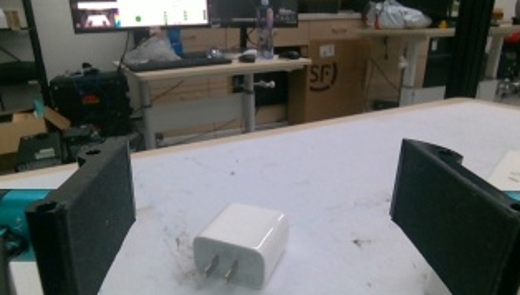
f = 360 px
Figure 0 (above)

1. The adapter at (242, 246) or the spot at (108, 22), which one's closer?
adapter at (242, 246)
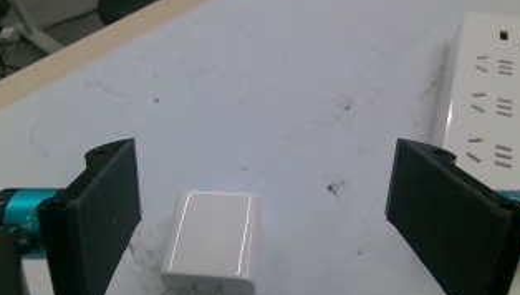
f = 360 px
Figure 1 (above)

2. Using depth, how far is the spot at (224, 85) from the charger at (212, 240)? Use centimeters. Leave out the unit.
15.7
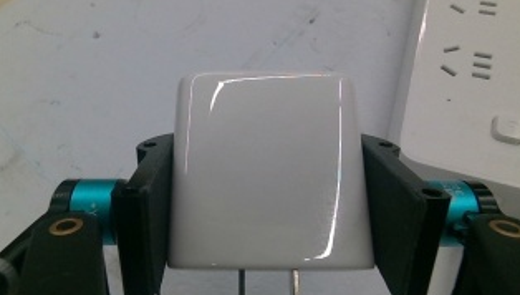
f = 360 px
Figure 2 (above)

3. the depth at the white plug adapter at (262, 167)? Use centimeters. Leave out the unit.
7.8
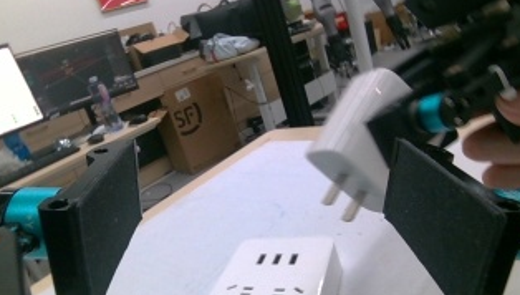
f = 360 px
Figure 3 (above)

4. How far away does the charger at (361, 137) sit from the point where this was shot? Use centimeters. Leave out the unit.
15.2
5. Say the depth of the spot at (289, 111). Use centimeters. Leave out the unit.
157.0
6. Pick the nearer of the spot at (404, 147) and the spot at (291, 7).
spot at (404, 147)
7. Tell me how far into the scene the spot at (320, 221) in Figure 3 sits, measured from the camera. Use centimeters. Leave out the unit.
38.1
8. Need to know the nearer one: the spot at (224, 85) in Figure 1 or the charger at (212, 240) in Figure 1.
charger at (212, 240) in Figure 1
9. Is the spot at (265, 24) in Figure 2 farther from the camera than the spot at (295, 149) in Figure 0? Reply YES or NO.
NO
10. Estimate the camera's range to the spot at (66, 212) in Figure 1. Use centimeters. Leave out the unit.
6.5
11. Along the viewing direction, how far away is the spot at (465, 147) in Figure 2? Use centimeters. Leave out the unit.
16.3
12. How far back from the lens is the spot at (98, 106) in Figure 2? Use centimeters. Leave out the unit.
22.1
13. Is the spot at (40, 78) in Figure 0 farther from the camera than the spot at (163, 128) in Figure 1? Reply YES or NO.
YES
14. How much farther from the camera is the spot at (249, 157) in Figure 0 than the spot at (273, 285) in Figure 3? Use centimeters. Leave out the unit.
15.7
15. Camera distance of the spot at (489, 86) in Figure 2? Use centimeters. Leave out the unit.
17.6
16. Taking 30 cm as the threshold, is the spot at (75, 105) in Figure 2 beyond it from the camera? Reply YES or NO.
NO
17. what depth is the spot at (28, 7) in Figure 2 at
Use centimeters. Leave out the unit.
26.7
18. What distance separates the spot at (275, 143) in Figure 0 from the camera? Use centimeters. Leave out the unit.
45.9
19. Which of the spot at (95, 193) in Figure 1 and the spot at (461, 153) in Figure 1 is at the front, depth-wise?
spot at (95, 193) in Figure 1
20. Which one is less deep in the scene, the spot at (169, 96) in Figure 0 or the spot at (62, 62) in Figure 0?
spot at (169, 96) in Figure 0
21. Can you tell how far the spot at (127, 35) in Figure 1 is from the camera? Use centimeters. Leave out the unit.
37.5
